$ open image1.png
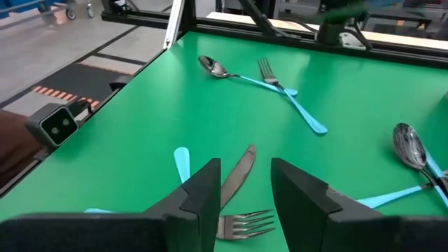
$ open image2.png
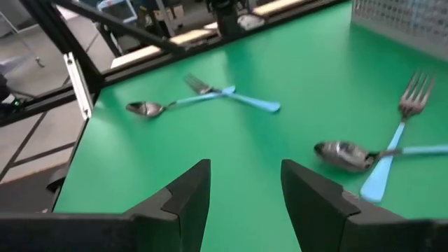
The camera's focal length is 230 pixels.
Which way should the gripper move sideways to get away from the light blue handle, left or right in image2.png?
left
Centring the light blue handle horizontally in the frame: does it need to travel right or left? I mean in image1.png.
left
